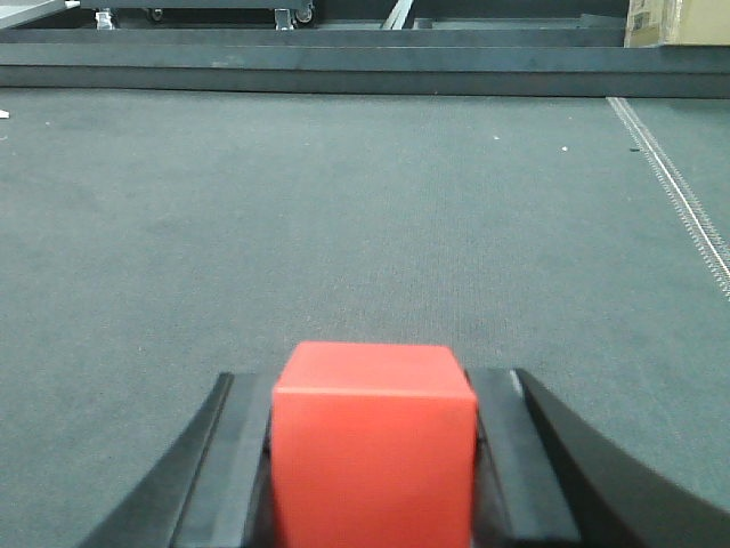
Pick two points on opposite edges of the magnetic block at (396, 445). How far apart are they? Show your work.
Real span ~ 3.4 cm
Edges: (272, 445), (475, 445)
Span in pixels = 475 - 272 = 203 px
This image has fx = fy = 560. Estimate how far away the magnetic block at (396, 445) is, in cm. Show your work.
Depth = focal length * real span / span in pixels = 560 * 3.4 / 203 = 9.4 cm
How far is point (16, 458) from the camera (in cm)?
38.3
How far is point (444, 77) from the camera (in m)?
0.94
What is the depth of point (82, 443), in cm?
39.2
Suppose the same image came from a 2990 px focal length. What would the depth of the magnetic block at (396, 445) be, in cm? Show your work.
Depth = focal length * real span / span in pixels = 2990 * 3.4 / 203 = 50.1 cm
